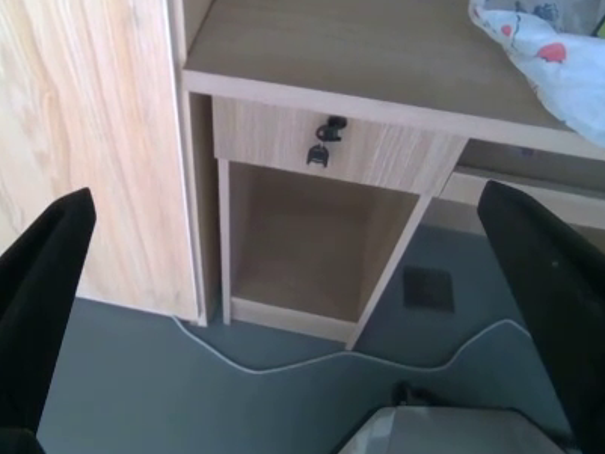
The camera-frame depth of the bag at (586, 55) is 49.4 centimetres.
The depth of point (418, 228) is 132.1 centimetres.
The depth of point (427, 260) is 126.4 centimetres.
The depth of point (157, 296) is 94.0 centimetres.
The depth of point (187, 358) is 103.9 centimetres.
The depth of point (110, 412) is 94.7 centimetres.
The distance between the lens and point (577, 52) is 49.6 centimetres.
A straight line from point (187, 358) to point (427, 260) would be 62.3 centimetres long.
